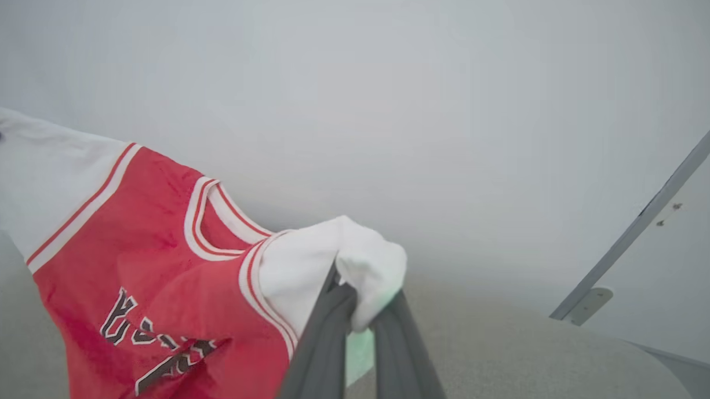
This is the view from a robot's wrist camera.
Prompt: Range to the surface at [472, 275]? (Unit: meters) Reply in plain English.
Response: From where the picture was taken, the surface at [472, 275] is about 0.607 meters away.

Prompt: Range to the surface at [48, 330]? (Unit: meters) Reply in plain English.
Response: From where the picture was taken, the surface at [48, 330] is about 0.390 meters away.

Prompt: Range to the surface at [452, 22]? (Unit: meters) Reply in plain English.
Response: From where the picture was taken, the surface at [452, 22] is about 0.334 meters away.

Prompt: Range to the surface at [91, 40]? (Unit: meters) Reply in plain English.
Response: From where the picture was taken, the surface at [91, 40] is about 0.531 meters away.

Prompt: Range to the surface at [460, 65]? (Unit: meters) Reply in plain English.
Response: From where the picture was taken, the surface at [460, 65] is about 0.362 meters away.

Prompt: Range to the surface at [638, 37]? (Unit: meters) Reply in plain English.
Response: From where the picture was taken, the surface at [638, 37] is about 0.286 meters away.

